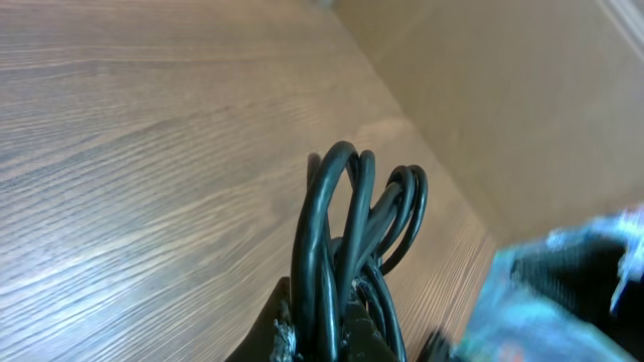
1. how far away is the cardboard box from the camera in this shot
0.69 meters.
